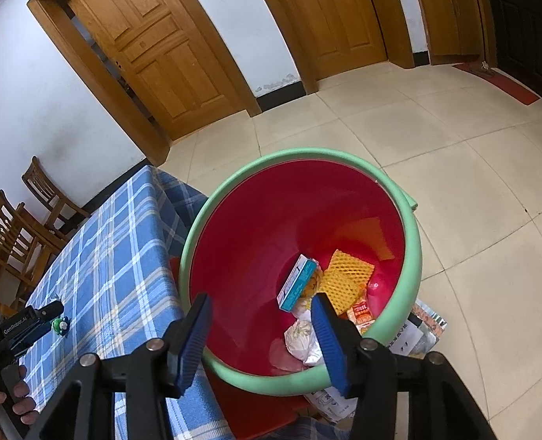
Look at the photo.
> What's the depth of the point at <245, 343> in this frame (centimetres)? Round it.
29 cm
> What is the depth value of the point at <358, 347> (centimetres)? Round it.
7 cm
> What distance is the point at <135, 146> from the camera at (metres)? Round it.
1.69 m
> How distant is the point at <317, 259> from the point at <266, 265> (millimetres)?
93 mm
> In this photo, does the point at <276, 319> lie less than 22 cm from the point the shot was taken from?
no
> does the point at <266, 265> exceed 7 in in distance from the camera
yes
